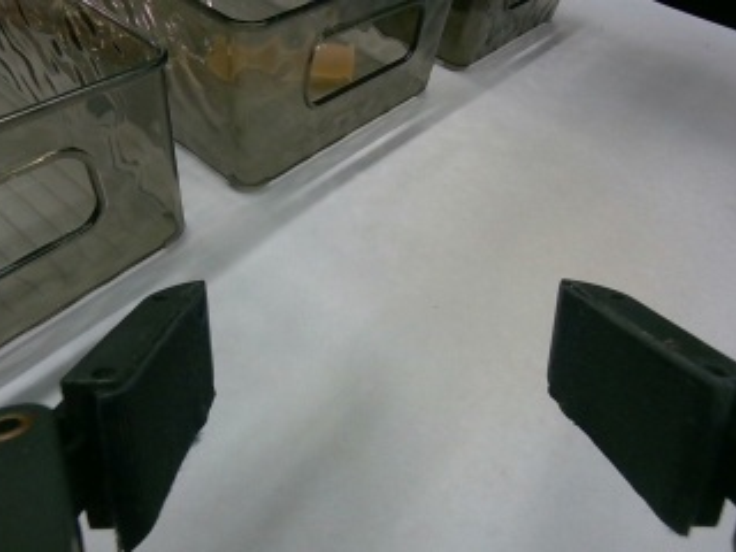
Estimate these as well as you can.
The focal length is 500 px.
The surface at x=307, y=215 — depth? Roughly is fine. Roughly 0.22 m.
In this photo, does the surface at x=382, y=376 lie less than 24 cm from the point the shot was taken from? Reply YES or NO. YES.
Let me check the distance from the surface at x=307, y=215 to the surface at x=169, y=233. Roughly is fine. Roughly 0.06 m.
